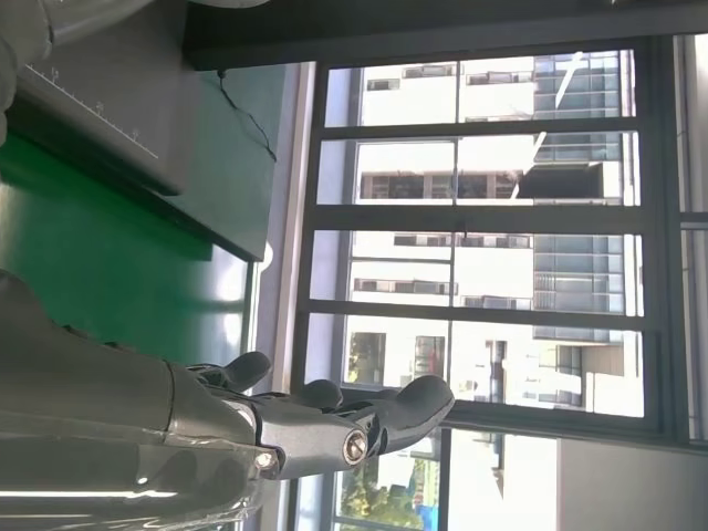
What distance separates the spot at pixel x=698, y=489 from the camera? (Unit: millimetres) Depth: 2272 millimetres.
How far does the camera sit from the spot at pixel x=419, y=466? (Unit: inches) Its depth is about 110.0 inches.
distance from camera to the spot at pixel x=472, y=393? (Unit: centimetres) The depth is 277.4 centimetres.
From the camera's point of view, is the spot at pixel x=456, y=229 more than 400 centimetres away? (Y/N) N.
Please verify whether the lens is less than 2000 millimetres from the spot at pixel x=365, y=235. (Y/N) N.
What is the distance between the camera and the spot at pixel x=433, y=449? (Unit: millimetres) Somewhere near 2781 millimetres.
